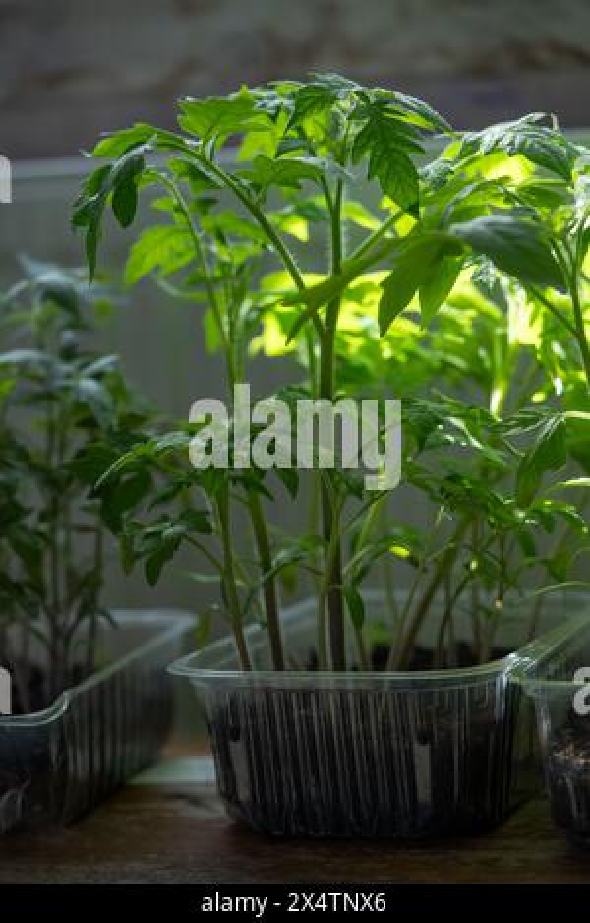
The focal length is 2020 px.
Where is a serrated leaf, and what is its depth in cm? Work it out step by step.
Pixel: (528, 142)
Opposite edges: (469, 132), (577, 154)
Span in pixels = sqrt((577 - 469)^2 + (154 - 132)^2) = 110 px
Physical span ≈ 3.7 cm
Distance = focal length * physical span / span in pixels = 2020 * 3.7 / 110 = 67.9 cm
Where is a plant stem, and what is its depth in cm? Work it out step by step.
Pixel: (327, 485)
Opposite edges: (335, 666), (339, 182)
Span in pixels = sqrt((339 - 335)^2 + (666 - 182)^2) = 484 px
Physical span ≈ 18.5 cm
Distance = focal length * physical span / span in pixels = 2020 * 18.5 / 484 = 77.2 cm
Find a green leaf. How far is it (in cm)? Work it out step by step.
Pixel: (103, 191)
Opposite edges: (91, 280), (146, 144)
Span in pixels = sqrt((146 - 91)^2 + (280 - 144)^2) = 147 px
Physical span ≈ 5.0 cm
Distance = focal length * physical span / span in pixels = 2020 * 5.0 / 147 = 68.7 cm
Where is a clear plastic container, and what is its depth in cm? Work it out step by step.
Pixel: (364, 740)
Opposite edges: (207, 721), (533, 760)
Span in pixels = sqrt((533 - 207)^2 + (760 - 721)^2) = 328 px
Physical span ≈ 12.5 cm
Distance = focal length * physical span / span in pixels = 2020 * 12.5 / 328 = 77.0 cm
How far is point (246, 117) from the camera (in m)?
0.712
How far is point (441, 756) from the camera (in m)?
0.760
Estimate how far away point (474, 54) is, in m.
1.022
